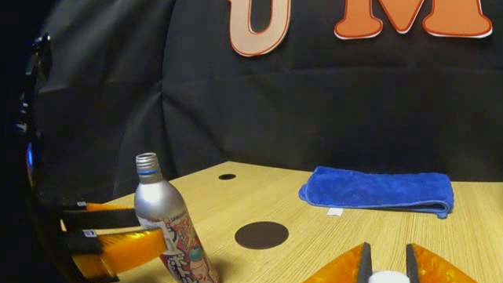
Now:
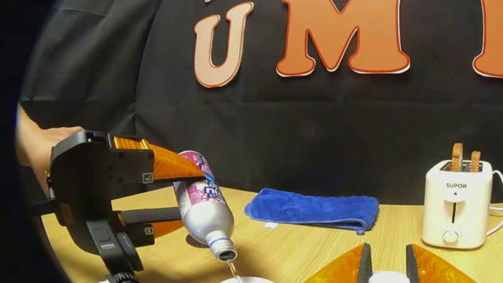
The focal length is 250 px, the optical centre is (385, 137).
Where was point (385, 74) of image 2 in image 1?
[465, 39]
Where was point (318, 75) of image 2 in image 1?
[386, 38]
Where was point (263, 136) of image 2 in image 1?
[318, 107]
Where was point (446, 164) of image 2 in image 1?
out of view
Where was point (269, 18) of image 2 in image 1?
out of view
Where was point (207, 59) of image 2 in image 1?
[246, 26]
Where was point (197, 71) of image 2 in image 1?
[233, 40]
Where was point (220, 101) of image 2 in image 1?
[264, 71]
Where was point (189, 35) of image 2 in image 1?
[221, 4]
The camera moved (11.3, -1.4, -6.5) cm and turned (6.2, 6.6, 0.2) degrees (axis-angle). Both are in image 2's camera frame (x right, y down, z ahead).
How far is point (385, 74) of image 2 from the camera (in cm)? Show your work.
Match in image 1: (465, 39)
Lens distortion: too large to triangulate
Estimated depth: about 58.5 cm
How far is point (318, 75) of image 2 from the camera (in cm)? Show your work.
Match in image 1: (386, 38)
Lens distortion: too large to triangulate
Estimated depth: about 60.6 cm
